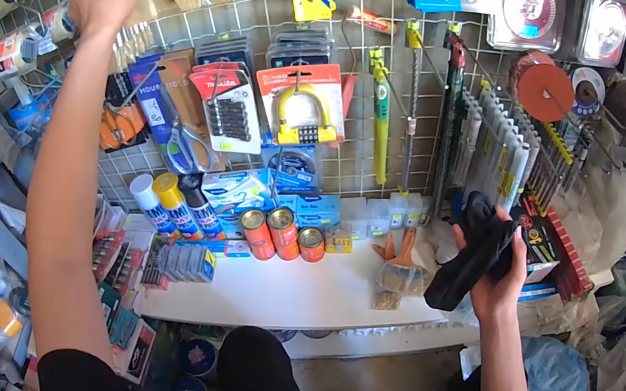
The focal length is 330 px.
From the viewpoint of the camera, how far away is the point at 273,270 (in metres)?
0.741

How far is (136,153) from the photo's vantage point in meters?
0.726

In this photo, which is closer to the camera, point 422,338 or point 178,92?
point 178,92

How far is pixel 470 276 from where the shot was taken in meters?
0.438

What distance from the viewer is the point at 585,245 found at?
528 millimetres

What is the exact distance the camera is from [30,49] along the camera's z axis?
0.317 m

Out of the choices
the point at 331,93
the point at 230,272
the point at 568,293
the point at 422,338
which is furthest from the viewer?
the point at 422,338

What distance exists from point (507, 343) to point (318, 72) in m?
0.454

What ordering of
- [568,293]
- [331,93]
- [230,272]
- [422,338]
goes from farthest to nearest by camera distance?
1. [422,338]
2. [230,272]
3. [568,293]
4. [331,93]

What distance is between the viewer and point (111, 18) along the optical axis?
10.74 inches

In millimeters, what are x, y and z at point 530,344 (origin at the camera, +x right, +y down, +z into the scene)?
(560, 383, 648)

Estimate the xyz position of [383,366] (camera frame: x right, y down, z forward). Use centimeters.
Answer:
(22.2, 52.8, 90.9)

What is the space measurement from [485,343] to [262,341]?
1.169 ft

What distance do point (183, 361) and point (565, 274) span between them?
99.6cm

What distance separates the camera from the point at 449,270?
1.546 feet

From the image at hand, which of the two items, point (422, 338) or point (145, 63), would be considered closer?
point (145, 63)

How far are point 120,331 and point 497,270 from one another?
0.712 meters

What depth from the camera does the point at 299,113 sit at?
46.1 centimetres

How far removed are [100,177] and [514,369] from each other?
3.321 feet

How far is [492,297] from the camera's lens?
0.395m

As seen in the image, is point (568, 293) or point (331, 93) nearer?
point (331, 93)

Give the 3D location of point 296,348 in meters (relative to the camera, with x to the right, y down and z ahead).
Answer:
(-0.048, 0.468, 0.931)

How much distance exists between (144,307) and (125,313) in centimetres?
6.7
